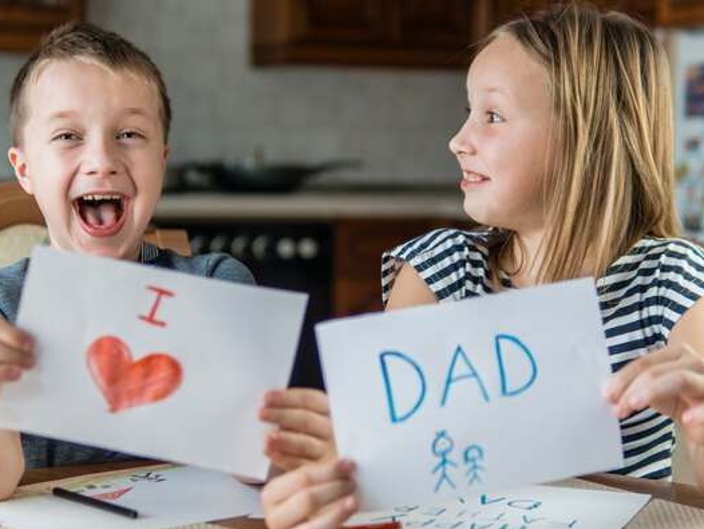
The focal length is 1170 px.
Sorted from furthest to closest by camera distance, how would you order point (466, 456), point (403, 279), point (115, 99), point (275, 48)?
point (275, 48)
point (403, 279)
point (115, 99)
point (466, 456)

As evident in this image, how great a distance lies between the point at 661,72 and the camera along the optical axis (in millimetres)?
1409

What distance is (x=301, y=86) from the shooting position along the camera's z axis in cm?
423

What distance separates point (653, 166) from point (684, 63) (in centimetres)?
191

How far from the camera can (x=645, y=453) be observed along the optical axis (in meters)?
1.35

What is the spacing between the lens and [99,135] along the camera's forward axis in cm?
121

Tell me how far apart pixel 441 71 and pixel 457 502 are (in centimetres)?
355

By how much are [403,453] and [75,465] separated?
418 mm

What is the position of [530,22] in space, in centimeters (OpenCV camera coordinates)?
(21, -29, 140)

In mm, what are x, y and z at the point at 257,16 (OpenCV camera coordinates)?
(-331, -868, 4080)

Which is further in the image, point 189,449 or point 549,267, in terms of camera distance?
point 549,267

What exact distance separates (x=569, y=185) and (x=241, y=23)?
2.92 metres

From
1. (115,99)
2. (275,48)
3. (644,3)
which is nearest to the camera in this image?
(115,99)

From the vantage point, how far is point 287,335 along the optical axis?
0.86 m

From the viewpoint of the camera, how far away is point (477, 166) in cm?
137

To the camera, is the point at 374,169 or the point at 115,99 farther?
the point at 374,169

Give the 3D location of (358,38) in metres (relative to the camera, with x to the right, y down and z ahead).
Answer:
(0.02, -0.77, 3.96)

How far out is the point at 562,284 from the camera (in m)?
0.88

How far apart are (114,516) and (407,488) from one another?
0.84 ft

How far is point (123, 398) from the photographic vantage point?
87 centimetres

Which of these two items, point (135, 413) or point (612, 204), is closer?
point (135, 413)

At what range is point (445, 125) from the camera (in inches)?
176

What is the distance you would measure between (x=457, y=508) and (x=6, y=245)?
32.8 inches
